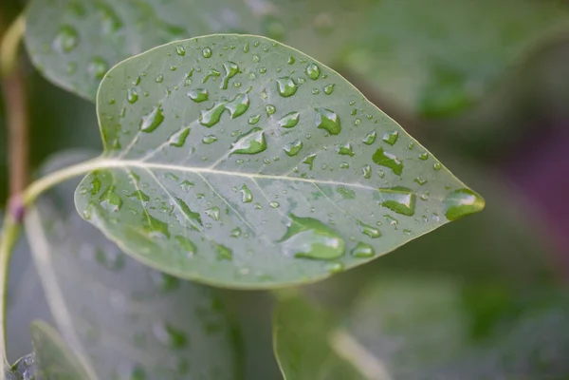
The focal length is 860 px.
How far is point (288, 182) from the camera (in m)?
0.144
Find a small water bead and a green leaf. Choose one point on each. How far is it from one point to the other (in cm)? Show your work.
Small water bead: at (311, 239), depth: about 13.9 cm
Green leaf: at (257, 166), depth: about 14.6 cm
Difference across the image: about 1.5 cm
Depth difference = 14.6 - 13.9 = 0.7 cm
Straight-line distance = sqrt(difference across the image^2 + depth difference^2) = sqrt(1.5^2 + 0.7^2) = 1.7 cm
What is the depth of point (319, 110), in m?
0.142
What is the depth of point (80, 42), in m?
0.180
